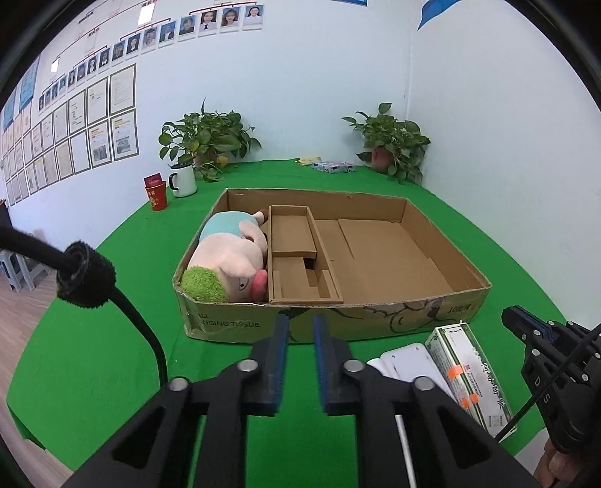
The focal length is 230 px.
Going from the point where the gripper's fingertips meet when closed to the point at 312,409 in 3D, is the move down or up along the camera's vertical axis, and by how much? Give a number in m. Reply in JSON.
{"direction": "down", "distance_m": 0.117}

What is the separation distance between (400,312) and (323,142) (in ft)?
3.806

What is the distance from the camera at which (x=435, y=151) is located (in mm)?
851

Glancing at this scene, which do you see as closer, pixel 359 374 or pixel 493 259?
pixel 359 374

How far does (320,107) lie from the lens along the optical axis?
1.039m

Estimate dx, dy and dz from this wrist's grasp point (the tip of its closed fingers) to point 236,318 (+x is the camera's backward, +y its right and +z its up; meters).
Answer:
(-0.100, -0.067, -0.026)

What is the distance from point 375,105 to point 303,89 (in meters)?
0.406

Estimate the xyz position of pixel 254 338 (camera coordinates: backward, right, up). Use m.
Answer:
(-0.254, -0.053, -0.091)

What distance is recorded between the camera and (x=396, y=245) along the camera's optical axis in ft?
1.519

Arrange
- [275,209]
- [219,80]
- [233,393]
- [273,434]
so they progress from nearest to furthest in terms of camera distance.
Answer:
[233,393] < [273,434] < [275,209] < [219,80]

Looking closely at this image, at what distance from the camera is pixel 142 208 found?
2.071 ft

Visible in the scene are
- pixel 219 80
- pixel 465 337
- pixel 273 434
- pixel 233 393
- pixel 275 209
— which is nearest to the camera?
pixel 233 393

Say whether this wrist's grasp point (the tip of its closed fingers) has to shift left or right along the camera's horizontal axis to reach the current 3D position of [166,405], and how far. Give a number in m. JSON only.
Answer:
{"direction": "left", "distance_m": 0.042}

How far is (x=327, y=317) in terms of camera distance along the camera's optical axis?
0.777 feet

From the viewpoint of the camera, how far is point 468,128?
603mm

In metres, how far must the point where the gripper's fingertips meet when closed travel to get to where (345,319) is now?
0.125

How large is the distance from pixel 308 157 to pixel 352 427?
1.245 meters

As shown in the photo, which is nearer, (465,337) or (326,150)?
(465,337)

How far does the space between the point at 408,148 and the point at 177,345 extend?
114.2 cm

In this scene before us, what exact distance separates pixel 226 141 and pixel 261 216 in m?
0.690

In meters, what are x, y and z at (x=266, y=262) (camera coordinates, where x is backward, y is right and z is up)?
(-0.303, -0.046, -0.003)

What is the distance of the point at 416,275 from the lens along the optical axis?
38.1 cm

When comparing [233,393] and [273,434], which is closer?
[233,393]

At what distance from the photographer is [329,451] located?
0.162 metres

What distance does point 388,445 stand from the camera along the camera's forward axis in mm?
42

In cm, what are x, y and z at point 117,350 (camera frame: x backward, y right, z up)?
(-22.3, -25.0, -12.3)

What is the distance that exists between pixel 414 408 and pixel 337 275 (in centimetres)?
31.8
